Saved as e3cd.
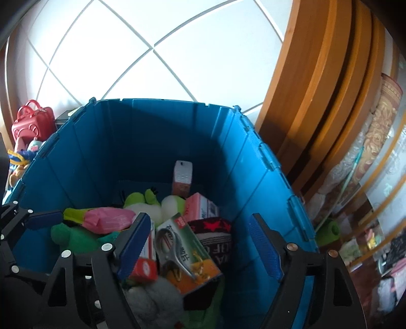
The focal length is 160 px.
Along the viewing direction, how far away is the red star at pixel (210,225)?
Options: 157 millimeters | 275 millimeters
275 millimeters
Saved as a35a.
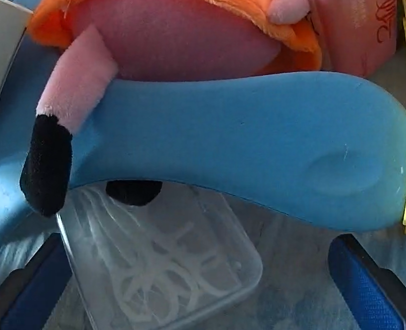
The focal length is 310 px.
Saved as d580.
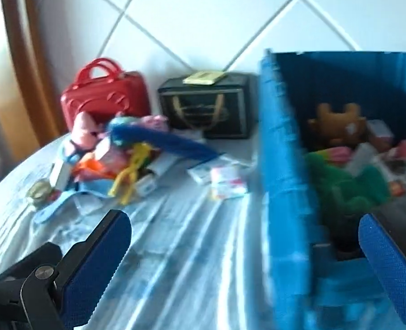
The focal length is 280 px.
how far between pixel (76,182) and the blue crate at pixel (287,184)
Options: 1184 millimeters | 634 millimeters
634 millimeters
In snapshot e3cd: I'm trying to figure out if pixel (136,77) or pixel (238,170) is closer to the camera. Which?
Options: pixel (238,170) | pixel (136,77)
pixel (238,170)
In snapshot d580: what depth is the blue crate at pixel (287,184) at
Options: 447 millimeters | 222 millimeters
222 millimeters
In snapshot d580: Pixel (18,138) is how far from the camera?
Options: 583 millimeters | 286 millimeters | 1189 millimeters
1189 millimeters
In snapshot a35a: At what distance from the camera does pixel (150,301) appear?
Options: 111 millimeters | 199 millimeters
111 millimeters
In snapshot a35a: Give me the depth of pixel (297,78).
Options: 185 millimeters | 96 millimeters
96 millimeters
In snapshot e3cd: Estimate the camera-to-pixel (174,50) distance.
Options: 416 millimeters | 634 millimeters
416 millimeters
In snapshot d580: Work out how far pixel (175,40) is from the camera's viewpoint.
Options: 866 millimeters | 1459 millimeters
866 millimeters
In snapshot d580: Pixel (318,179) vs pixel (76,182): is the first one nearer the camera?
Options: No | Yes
Yes
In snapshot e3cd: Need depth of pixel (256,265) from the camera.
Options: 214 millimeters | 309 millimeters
214 millimeters
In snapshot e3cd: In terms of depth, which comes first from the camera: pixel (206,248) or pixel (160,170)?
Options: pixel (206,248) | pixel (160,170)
pixel (206,248)
